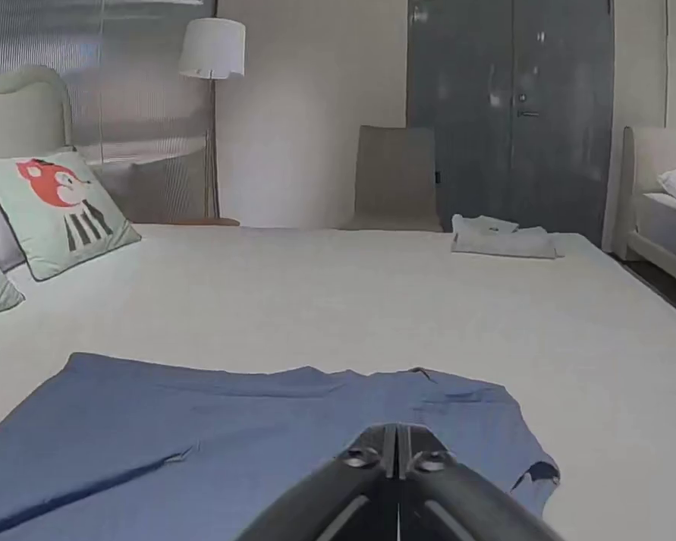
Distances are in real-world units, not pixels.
(1) What's the as-the-crow-flies distance from the spot at 269,68 to the spot at 430,340?
Solution: 263 cm
(2) What's the as-the-crow-flies distance from the spot at 356,5 to the spot at 407,119?
Solution: 87 cm
(3) What's the as-the-crow-flies distance from the spot at 502,127 to the spot at 442,161?
Solution: 48 cm
(4) Am I right that the spot at 269,68 is closer to the camera than the spot at 430,340, or not? True or false?
Solution: false
(5) Estimate depth: the spot at 502,127.
Solution: 262 cm
